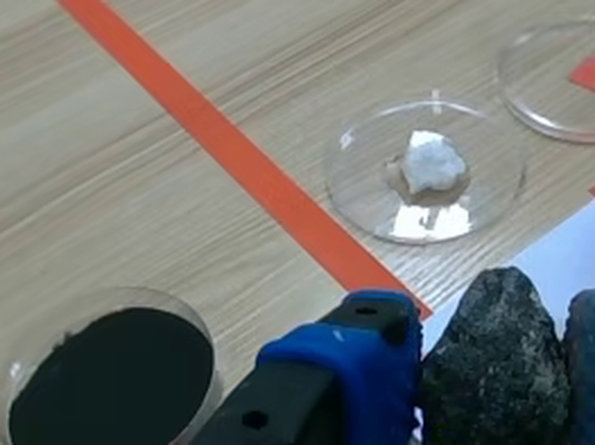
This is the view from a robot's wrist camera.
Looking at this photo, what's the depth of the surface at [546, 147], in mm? 412mm
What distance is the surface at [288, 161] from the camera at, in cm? 43.0cm
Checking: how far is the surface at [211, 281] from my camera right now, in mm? 388mm
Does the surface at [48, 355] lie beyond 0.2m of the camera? yes
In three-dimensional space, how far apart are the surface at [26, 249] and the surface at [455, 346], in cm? 32.0cm
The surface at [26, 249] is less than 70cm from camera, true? yes
